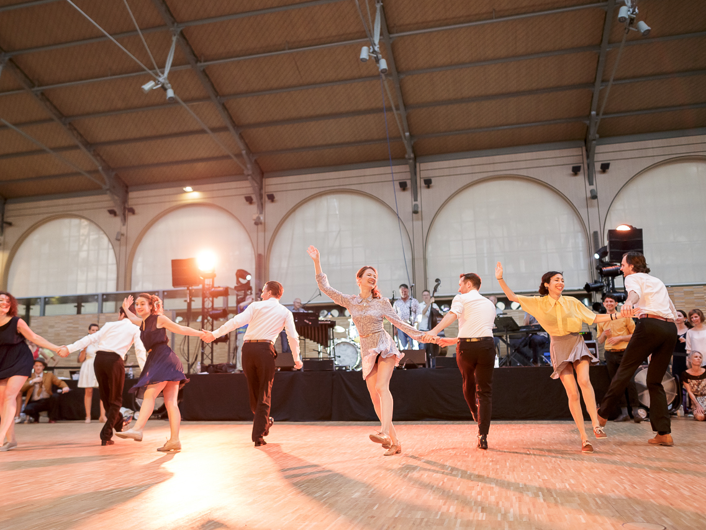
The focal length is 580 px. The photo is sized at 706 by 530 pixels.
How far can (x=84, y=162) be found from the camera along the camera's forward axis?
1633 centimetres

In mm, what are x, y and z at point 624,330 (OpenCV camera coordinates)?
(3129, 759, 6800)

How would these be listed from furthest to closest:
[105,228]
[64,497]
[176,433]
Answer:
[105,228] > [176,433] > [64,497]

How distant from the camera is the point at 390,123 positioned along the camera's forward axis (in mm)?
14913

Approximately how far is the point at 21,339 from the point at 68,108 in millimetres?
11430

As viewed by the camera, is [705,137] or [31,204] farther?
[31,204]

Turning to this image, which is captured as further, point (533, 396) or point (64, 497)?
point (533, 396)

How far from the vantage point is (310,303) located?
1559cm

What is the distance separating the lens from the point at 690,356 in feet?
25.7

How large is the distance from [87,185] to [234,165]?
482cm

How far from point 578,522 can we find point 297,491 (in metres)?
1.35

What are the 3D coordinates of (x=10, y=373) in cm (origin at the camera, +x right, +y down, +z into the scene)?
(-305, 96, 502)

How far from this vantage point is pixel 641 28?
9400mm

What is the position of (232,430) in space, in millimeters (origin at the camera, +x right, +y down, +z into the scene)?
(-1481, 2032, 7022)

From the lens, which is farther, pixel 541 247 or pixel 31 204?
pixel 31 204

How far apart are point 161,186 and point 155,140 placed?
196cm

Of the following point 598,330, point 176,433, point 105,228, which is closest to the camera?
point 176,433

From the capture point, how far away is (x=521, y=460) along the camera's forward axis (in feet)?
13.7

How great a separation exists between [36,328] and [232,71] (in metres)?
8.81

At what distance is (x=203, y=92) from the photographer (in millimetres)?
14037

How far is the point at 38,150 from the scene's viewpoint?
16026mm

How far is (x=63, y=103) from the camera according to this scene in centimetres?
1449

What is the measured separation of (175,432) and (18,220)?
16.3m
